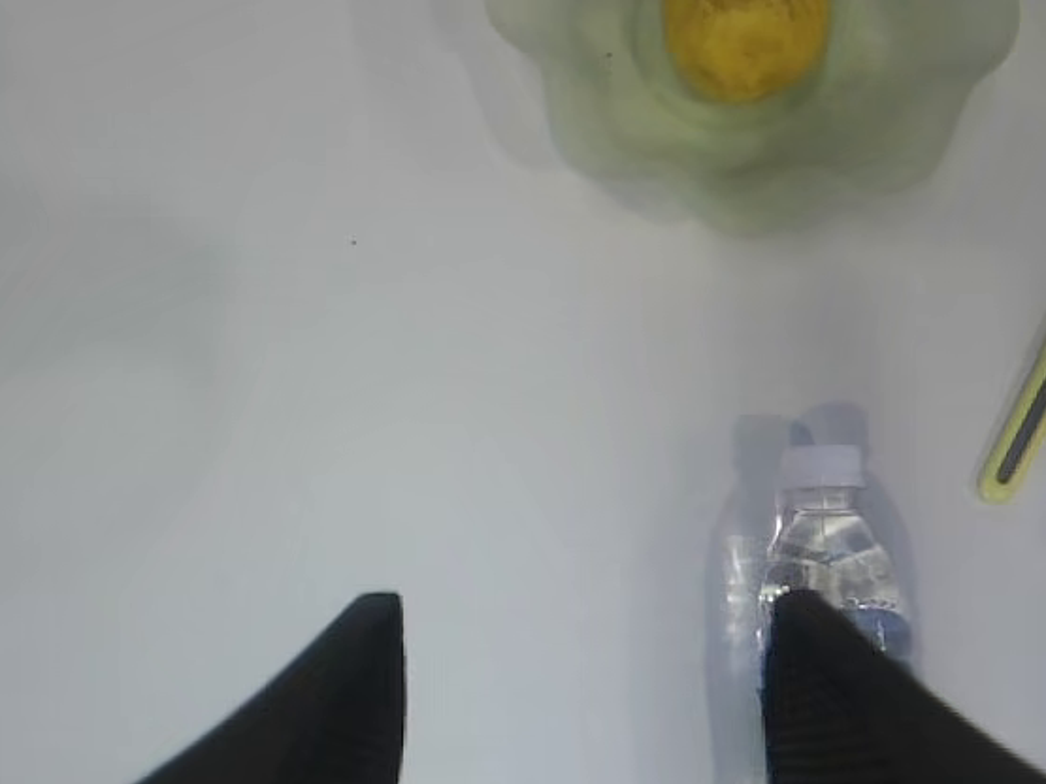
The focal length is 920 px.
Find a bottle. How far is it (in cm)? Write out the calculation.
Location: (824, 549)
Edges: (767, 552), (887, 555)
Size in the image = √((887 - 767)² + (555 - 552)²) = 120 px
True size ≈ 5.1 cm
Depth = focal length · true size / size in the image = 920 · 5.1 / 120 = 39.1 cm
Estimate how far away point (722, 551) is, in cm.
41.2
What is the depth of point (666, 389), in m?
0.42
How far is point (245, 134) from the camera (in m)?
0.43
